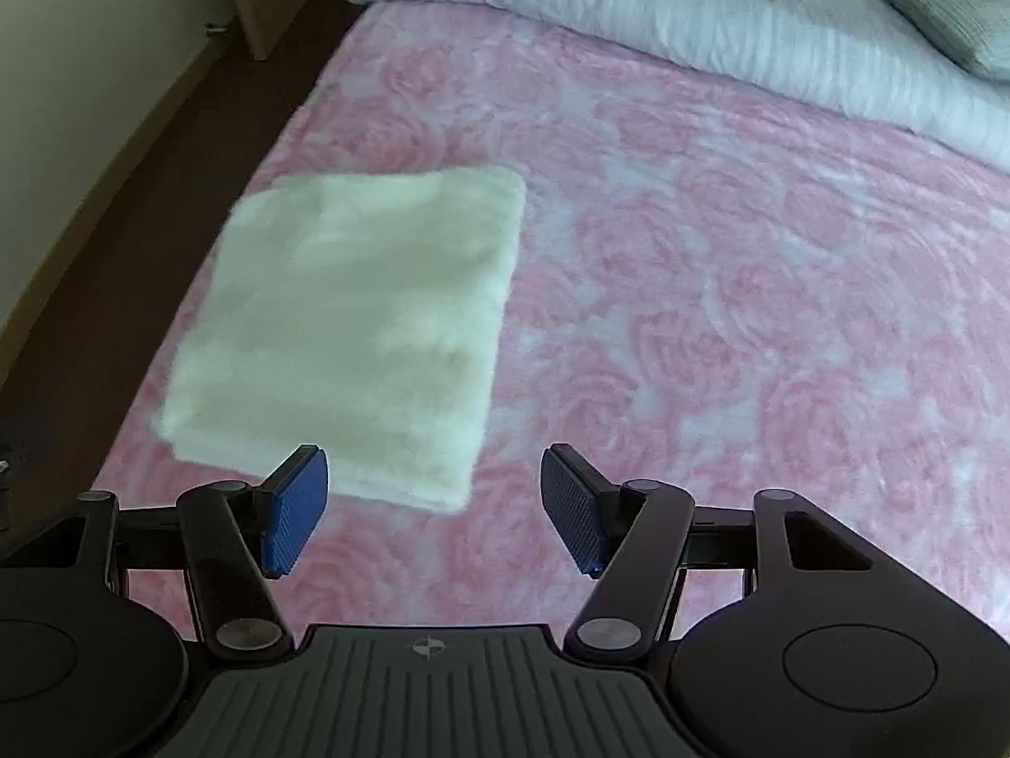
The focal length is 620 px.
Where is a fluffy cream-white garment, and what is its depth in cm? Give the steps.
Pixel: (349, 321)
Endpoints: (209, 291), (497, 344)
Apparent size = √((497 - 209)² + (344 - 291)²) = 293 px
True size ≈ 22.0 cm
Distance = focal length · true size / apparent size = 620 · 22.0 / 293 = 46.6 cm
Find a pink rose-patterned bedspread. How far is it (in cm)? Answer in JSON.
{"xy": [756, 287], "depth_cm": 49.1}
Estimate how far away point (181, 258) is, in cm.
136.5
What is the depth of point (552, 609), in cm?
35.3
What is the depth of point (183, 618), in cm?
33.6
